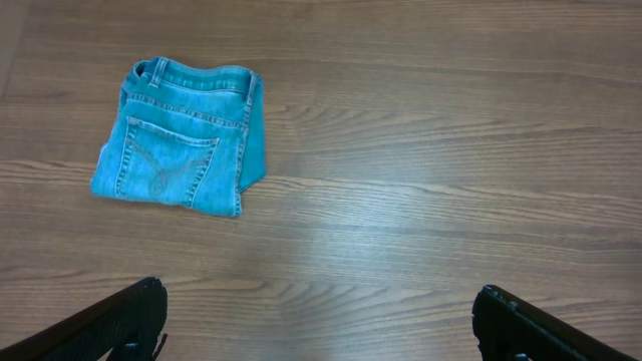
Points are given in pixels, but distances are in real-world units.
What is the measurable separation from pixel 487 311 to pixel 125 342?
94 millimetres

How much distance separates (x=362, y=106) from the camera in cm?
55.3

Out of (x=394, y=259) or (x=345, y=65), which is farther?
(x=345, y=65)

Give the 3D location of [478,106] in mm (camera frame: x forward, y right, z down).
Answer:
(561, 271, -129)

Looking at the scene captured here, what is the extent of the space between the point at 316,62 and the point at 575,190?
483mm

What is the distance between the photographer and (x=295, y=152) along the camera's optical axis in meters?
0.531

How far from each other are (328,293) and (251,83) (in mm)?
336

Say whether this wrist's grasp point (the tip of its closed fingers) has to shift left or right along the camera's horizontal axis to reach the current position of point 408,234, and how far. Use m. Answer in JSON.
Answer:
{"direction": "right", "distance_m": 0.135}

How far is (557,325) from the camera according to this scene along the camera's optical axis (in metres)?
0.068

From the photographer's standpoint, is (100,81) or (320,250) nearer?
(320,250)

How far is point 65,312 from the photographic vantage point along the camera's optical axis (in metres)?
0.465

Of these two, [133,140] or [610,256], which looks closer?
[133,140]

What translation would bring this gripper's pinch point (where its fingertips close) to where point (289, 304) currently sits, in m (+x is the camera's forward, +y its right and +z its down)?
(0.382, -0.047, 0.147)

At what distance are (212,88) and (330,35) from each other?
23.6 cm

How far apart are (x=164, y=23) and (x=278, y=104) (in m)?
0.262

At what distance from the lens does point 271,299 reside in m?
0.478

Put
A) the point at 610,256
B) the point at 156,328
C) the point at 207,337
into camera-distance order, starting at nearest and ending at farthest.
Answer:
the point at 156,328
the point at 207,337
the point at 610,256

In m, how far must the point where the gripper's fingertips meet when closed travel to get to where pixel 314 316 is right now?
0.413

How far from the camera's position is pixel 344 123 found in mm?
545

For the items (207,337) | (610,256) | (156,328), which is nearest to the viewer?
(156,328)

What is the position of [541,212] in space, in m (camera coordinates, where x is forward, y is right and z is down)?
(0.521, 0.352, 0.050)

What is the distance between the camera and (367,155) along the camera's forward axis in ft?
1.749

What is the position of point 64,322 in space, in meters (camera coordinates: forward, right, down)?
(0.066, -0.053, 0.029)

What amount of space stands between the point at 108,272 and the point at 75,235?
7.9cm

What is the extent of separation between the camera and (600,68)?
23.05 inches

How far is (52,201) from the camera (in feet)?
1.642

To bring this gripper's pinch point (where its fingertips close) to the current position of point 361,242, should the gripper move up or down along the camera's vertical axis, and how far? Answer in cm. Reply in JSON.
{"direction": "down", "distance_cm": 6.0}
